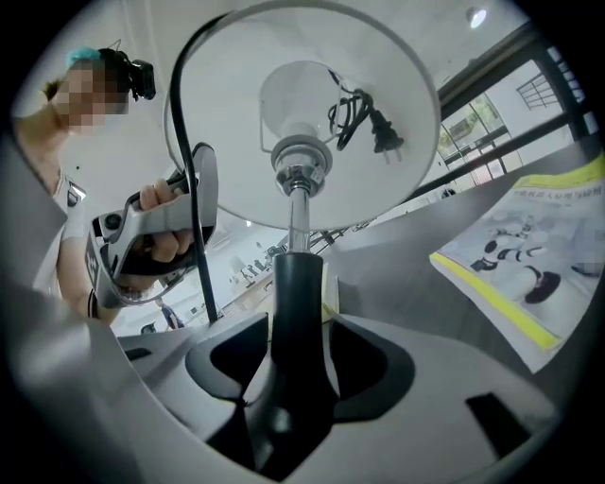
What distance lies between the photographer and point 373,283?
243mm

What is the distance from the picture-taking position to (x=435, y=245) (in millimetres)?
196

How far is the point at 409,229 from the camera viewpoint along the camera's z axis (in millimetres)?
318

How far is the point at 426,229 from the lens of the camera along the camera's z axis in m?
0.255

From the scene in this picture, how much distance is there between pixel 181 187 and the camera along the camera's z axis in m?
0.090

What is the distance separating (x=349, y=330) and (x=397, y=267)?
210 millimetres

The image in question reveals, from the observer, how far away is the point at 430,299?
12.9 cm

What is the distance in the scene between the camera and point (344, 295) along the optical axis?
0.273 m

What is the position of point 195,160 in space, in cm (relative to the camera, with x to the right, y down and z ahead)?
(-8.9, -6.7, 9.2)

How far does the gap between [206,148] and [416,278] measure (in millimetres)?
292

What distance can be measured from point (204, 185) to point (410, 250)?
0.332m

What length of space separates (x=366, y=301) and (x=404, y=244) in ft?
0.544

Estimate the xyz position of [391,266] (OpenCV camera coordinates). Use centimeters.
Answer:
(17.0, 4.7, 24.8)

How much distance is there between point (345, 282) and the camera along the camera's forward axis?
0.319m
